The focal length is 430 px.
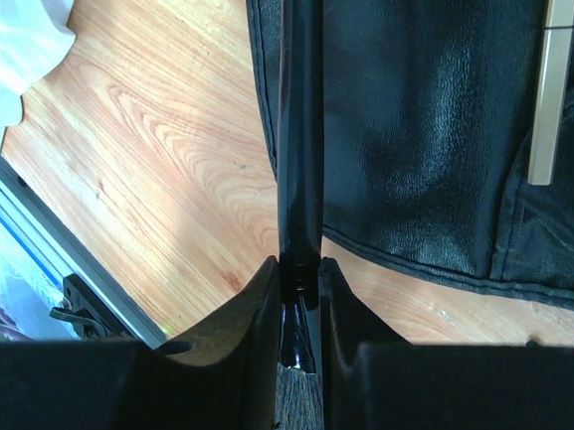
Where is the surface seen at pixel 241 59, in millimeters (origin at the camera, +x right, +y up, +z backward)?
(-19, 66, -182)

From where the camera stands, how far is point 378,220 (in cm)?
16.0

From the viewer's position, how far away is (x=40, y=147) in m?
0.355

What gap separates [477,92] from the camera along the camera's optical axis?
0.120 m

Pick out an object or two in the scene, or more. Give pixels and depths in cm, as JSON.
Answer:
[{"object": "case", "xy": [421, 105], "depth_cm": 13.3}, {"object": "black-handled brush", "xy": [299, 125], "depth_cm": 12.3}]

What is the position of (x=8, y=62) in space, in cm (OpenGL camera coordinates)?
(-17.0, 9.4, -27.4)

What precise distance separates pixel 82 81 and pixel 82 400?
0.283m

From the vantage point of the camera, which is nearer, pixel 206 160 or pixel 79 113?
pixel 206 160

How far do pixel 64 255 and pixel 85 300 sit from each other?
0.049m

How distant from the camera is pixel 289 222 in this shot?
0.132 m

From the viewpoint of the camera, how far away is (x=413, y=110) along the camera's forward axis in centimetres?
13.6

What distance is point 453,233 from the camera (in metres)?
0.142

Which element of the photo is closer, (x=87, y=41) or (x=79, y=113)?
(x=87, y=41)

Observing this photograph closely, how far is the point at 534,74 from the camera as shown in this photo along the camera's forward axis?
10.9 centimetres

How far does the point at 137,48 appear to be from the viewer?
0.737 feet

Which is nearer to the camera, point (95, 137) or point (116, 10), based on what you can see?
point (116, 10)

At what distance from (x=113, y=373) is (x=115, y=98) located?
25.2 cm

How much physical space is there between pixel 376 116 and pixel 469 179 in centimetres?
3.8
